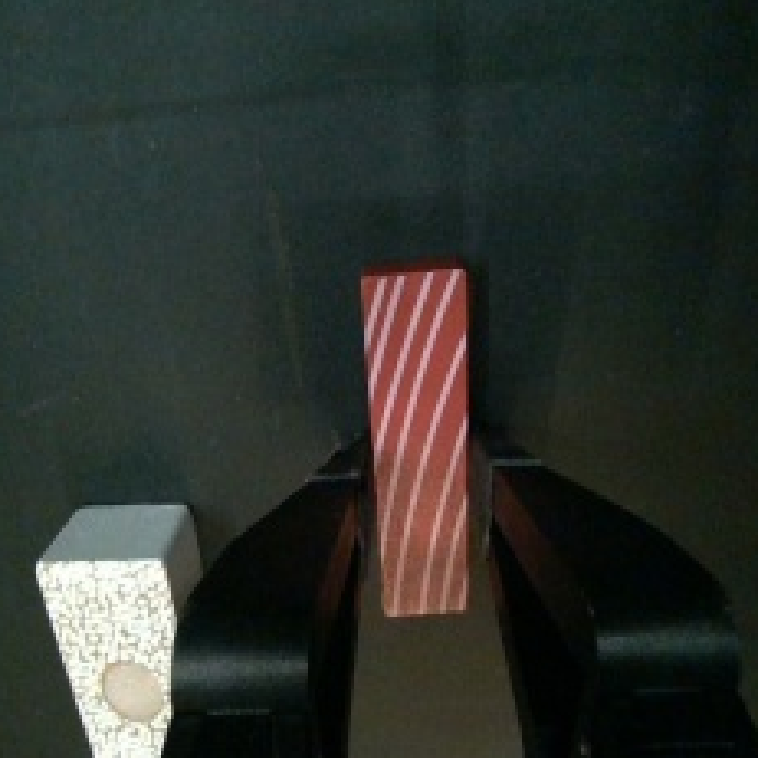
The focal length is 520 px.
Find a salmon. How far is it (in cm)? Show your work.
Location: (418, 424)
Edge pixels: (372, 441), (467, 441)
Apparent size = 467 - 372 = 95 px
Physical size ≈ 2.4 cm
Depth = focal length · physical size / apparent size = 520 · 2.4 / 95 = 13.1 cm
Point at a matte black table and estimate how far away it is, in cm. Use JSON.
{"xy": [162, 182], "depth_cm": 12.2}
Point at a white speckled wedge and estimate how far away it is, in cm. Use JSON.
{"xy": [119, 621], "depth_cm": 13.6}
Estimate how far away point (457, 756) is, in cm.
17.2
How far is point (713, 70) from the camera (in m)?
0.105
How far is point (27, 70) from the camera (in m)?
0.117
